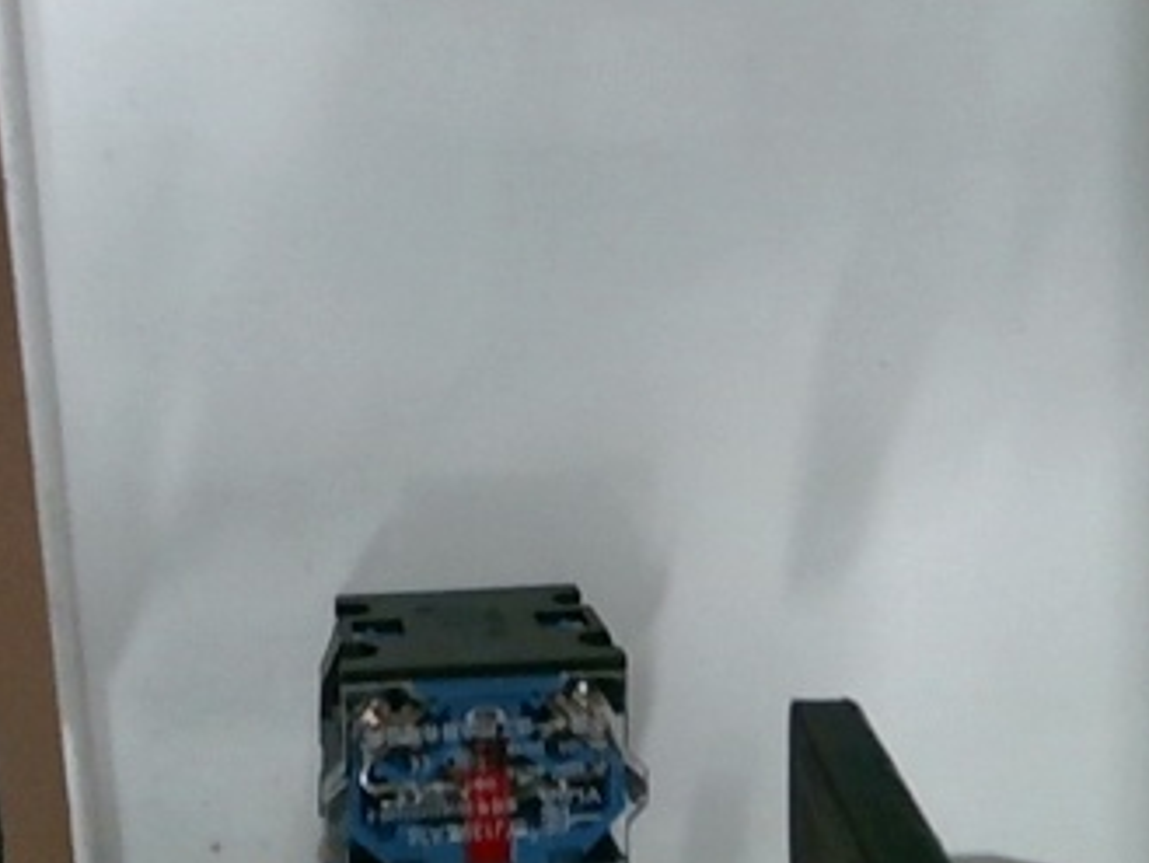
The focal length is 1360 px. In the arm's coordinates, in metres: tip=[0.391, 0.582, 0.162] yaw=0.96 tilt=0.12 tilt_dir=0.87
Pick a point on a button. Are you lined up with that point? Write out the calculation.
Button: at (473, 791)
Where the gripper would land: (390, 728)
Error right in the image ≈ 0.009 m
Error up in the image ≈ -0.002 m
Image right, in the arm's axes = (cos(yaw), sin(yaw)) = (cos(0.96), sin(0.96)) = (0.574, 0.819)
Image up, in the arm's axes = (-sin(yaw), cos(yaw)) = (-0.819, 0.574)
Move = error right * image right + error up * image up = 0.009 * (0.574, 0.819) + (-0.002) * (-0.819, 0.574) = (0.007, 0.006) m
Target = tip + move = (0.391, 0.582) + (0.007, 0.006) = (0.398, 0.588) m
Distance to move = sqrt(0.007^2 + 0.006^2) = 0.009 m
Lined up (within 0.02 m)? 0.009 < 0.02, so yes
